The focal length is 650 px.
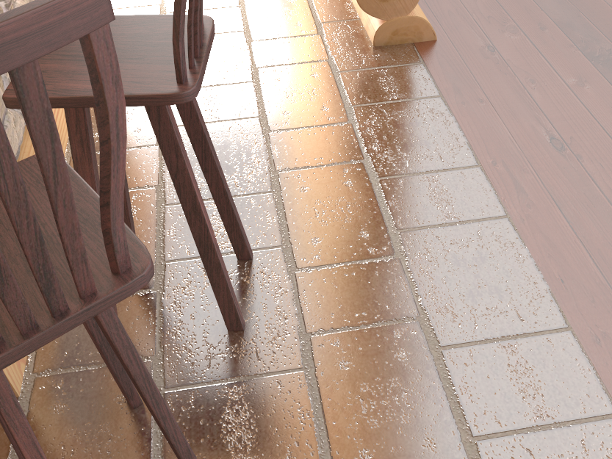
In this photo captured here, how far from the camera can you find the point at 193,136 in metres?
1.84

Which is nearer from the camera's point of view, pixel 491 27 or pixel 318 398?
pixel 318 398

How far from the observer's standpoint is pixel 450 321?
6.58 feet

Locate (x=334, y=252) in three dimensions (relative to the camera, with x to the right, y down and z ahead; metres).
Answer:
(0.10, 0.08, 2.24)

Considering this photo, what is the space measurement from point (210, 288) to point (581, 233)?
1.29 meters

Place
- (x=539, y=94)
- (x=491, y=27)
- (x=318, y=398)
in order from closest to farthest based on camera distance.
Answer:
(x=318, y=398), (x=539, y=94), (x=491, y=27)

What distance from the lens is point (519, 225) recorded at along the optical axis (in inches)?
90.8

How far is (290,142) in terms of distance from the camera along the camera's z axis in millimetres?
2723

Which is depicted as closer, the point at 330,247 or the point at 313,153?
the point at 330,247

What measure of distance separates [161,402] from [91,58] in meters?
0.79

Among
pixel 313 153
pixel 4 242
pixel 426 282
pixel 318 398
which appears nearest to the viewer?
pixel 4 242

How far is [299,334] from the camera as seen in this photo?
1.99m

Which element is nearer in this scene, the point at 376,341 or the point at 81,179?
the point at 81,179

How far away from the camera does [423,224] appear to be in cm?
233

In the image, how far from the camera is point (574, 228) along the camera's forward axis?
2.28 metres

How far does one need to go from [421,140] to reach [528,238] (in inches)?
26.1

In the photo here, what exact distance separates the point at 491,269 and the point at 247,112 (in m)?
1.32

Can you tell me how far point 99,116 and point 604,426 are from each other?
1552mm

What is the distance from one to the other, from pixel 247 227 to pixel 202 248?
56 cm

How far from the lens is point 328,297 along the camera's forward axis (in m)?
2.09

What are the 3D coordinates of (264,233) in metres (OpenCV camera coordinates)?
(-0.15, 0.01, 2.33)

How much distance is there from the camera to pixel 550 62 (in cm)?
311

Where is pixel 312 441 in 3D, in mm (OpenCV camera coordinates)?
(18, 567, 1731)
